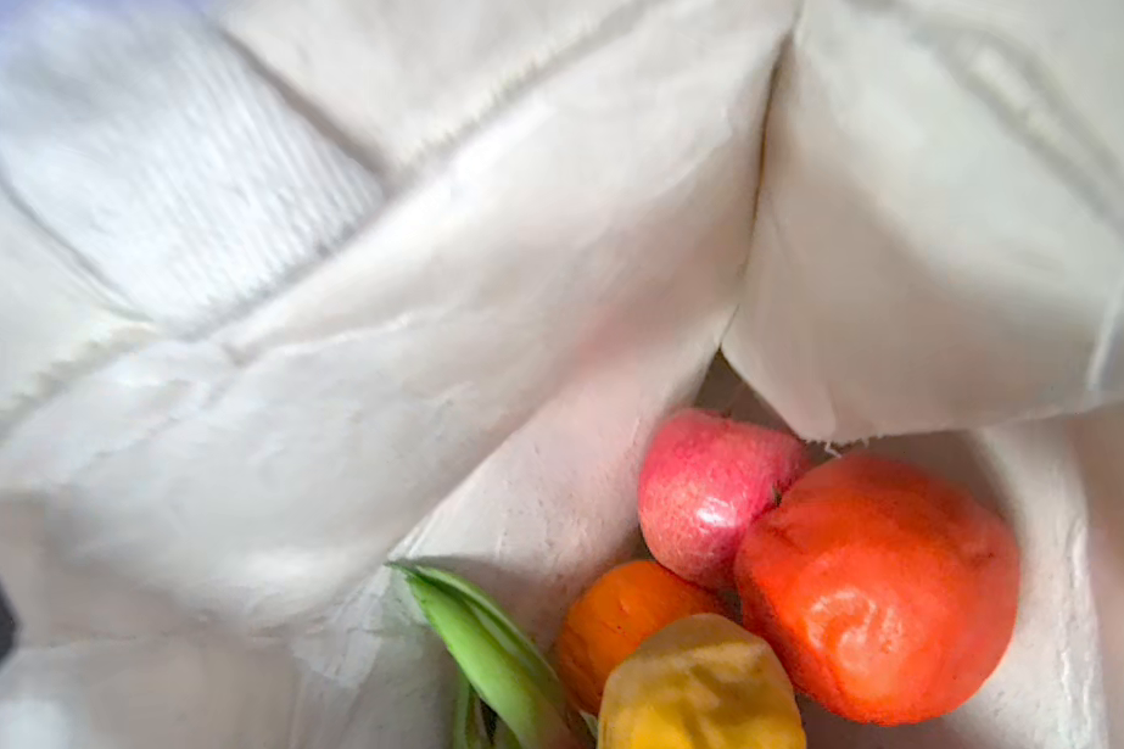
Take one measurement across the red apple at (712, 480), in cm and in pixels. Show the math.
True size: about 4.9 cm
Opposite edges: (660, 562), (750, 423)
Size in the image = sqrt((750 - 660)^2 + (562 - 423)^2) = 166 px
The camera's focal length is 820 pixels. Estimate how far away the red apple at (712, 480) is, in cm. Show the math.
Distance from the camera = focal length * true size / size in the image = 820 * 4.9 / 166 = 24.2 cm
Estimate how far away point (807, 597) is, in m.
0.217
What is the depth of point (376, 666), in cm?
24.0
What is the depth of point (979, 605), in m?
0.214
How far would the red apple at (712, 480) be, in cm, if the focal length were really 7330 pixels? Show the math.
Distance from the camera = focal length * true size / size in the image = 7330 * 4.9 / 166 = 216.4 cm
